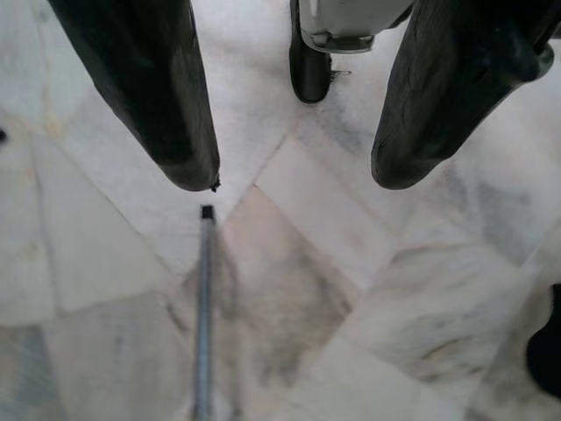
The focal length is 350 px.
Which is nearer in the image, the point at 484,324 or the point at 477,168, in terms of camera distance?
the point at 477,168

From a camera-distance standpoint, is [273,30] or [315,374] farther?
[315,374]

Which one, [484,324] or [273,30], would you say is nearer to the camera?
[273,30]

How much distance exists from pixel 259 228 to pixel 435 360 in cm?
48.1

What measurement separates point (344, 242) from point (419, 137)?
598 millimetres

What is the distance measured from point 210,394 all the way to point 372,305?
15.35 inches

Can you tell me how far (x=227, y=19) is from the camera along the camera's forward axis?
58.9cm

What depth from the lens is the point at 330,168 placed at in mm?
638

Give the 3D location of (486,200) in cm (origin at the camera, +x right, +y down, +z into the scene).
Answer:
(39.4, -2.7, 67.1)

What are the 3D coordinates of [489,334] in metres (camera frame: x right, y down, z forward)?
(0.456, 0.262, 0.761)

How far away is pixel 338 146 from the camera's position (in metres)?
0.634

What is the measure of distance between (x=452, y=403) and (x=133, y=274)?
753 millimetres

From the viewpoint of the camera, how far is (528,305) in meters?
0.751

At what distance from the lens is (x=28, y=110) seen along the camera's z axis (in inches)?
23.32

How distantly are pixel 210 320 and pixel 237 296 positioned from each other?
18.3 cm

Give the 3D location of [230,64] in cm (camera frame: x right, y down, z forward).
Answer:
(-8.6, -25.6, 60.0)

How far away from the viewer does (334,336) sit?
688 mm

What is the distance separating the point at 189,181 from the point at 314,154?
55.8 centimetres

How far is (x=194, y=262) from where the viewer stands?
2.102ft

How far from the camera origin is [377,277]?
2.219 feet

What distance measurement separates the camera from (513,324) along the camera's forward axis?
764 mm
